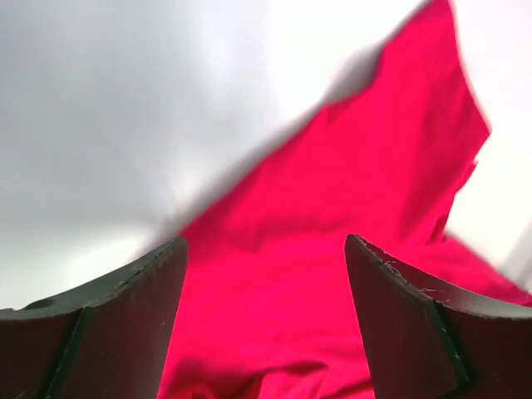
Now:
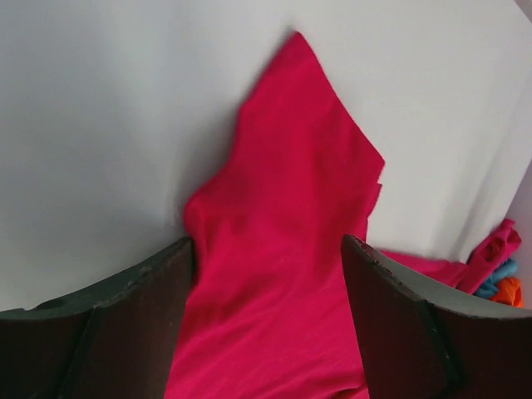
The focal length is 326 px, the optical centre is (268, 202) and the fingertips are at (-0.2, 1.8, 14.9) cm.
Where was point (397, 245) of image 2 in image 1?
[472, 243]
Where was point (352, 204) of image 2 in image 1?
[447, 171]
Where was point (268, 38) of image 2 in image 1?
out of view
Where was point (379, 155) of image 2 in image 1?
[485, 127]
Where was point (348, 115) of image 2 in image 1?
[466, 81]
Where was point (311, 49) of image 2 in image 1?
[450, 9]
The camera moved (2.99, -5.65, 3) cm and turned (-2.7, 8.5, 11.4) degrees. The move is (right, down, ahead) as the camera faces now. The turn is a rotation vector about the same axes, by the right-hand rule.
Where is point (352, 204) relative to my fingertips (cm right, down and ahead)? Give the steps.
Same point in image 1: (447, 171)
Lens distortion: small
Corrected for the turn = (447, 171) rotated by (2.7, -8.5, -11.4) degrees = (379, 130)
Parallax in y = 130 - 204 = -74 px
Pixels from centre = 130 - 202 = -72 px
Depth = (focal length * move down - pixels from centre * move ahead) / parallax = (326 * (-5.65) - (-72) * 3) / (-74) = (-1841.9 - (-216)) / (-74) = -1625.9 / (-74) = 22.0 cm
Right of the camera = (x - centre x) * depth / focal length = (352 - 268) * 22.0 / 326 = 5.7 cm
Down from the camera = (y - centre y) * depth / focal length = (204 - 202) * 22.0 / 326 = 0.1 cm
From the fingertips = (right, down, depth) - fingertips = (5.7, 0.1, 22.0) - (-0.2, 1.8, 14.9) = (5.9, -1.7, 7.1) cm
If I closed now, would that point be between the fingertips? no
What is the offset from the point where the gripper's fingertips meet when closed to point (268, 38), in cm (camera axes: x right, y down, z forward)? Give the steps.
Same point in image 1: out of view, so can't triangulate
Estimated depth ≈ 13.8 cm
Right of the camera = (x - centre x) * depth / focal length = (268 - 268) * 13.8 / 326 = 0.0 cm
Down from the camera = (y - centre y) * depth / focal length = (38 - 202) * 13.8 / 326 = -6.9 cm
From the fingertips = (right, down, depth) - fingertips = (0.0, -6.9, 13.8) - (-0.2, 1.8, 14.9) = (0.2, -8.7, -1.1) cm
If I closed now, would that point be between the fingertips? no
